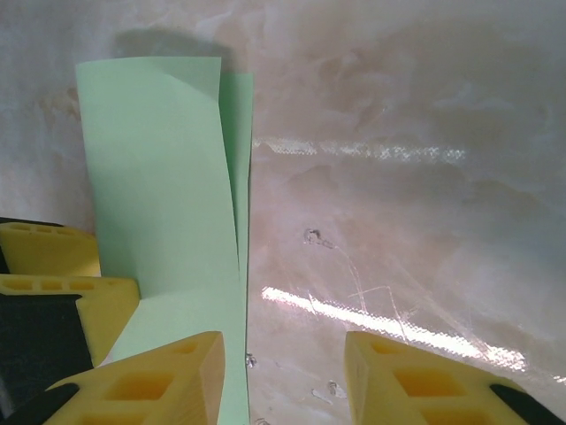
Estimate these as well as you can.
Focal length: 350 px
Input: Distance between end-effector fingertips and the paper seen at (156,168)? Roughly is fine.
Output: It's 5 in.
